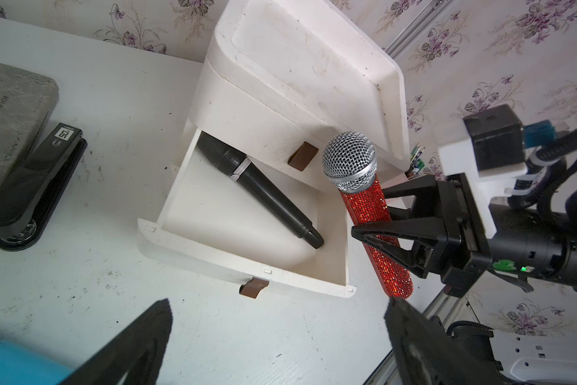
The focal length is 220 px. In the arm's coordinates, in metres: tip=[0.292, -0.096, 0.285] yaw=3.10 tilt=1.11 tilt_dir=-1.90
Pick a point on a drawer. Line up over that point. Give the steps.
Drawer: pixel (207, 252)
Where the gripper would land: (178, 326)
Offset right in the picture ≈ -0.011 m (measured parallel to the ground, though from here the point appears right of the landing spot)
Offset up in the picture ≈ 0.051 m
Picture right, in the arm's axes = (cos(yaw), sin(yaw)) = (cos(3.10), sin(3.10)) = (-0.999, 0.042)
Picture up, in the arm's axes = (-sin(yaw), cos(yaw)) = (-0.042, -0.999)
Move = offset right · picture right + offset up · picture up = -0.011 · (-0.999, 0.042) + 0.051 · (-0.042, -0.999) = (0.009, -0.051) m
New position = tip + move = (0.292, -0.096) + (0.009, -0.051) = (0.301, -0.147) m
Distance to move = √(0.009² + (-0.051)²) = 0.052 m
Lined up before the move (within 0.02 m)? 0.052 ≥ 0.02, so no
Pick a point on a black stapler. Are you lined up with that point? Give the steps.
Black stapler: pixel (33, 191)
Where the gripper would land: (178, 326)
Offset right in the picture ≈ -0.183 m
Offset up in the picture ≈ 0.112 m
Picture right, in the arm's axes = (cos(yaw), sin(yaw)) = (cos(3.10), sin(3.10)) = (-0.999, 0.042)
Picture up, in the arm's axes = (-sin(yaw), cos(yaw)) = (-0.042, -0.999)
Move = offset right · picture right + offset up · picture up = -0.183 · (-0.999, 0.042) + 0.112 · (-0.042, -0.999) = (0.178, -0.120) m
New position = tip + move = (0.292, -0.096) + (0.178, -0.120) = (0.470, -0.216) m
Distance to move = √(0.178² + (-0.120)²) = 0.215 m
Lined up (within 0.02 m)? 0.215 ≥ 0.02, so no
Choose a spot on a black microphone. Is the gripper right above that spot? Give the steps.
Black microphone: pixel (263, 191)
Where the gripper would land: (178, 326)
Offset right in the picture ≈ 0.062 m
Offset up in the picture ≈ 0.157 m
Picture right, in the arm's axes = (cos(yaw), sin(yaw)) = (cos(3.10), sin(3.10)) = (-0.999, 0.042)
Picture up, in the arm's axes = (-sin(yaw), cos(yaw)) = (-0.042, -0.999)
Move = offset right · picture right + offset up · picture up = 0.062 · (-0.999, 0.042) + 0.157 · (-0.042, -0.999) = (-0.069, -0.154) m
New position = tip + move = (0.292, -0.096) + (-0.069, -0.154) = (0.223, -0.250) m
Distance to move = √((-0.069)² + (-0.154)²) = 0.169 m
Lined up (within 0.02 m)? 0.169 ≥ 0.02, so no
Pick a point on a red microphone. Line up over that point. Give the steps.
Red microphone: pixel (369, 208)
Where the gripper would land: (178, 326)
Offset right in the picture ≈ 0.124 m
Offset up in the picture ≈ 0.092 m
Picture right, in the arm's axes = (cos(yaw), sin(yaw)) = (cos(3.10), sin(3.10)) = (-0.999, 0.042)
Picture up, in the arm's axes = (-sin(yaw), cos(yaw)) = (-0.042, -0.999)
Move = offset right · picture right + offset up · picture up = 0.124 · (-0.999, 0.042) + 0.092 · (-0.042, -0.999) = (-0.128, -0.087) m
New position = tip + move = (0.292, -0.096) + (-0.128, -0.087) = (0.164, -0.183) m
Distance to move = √((-0.128)² + (-0.087)²) = 0.155 m
Lined up before the move (within 0.02 m)? 0.155 ≥ 0.02, so no
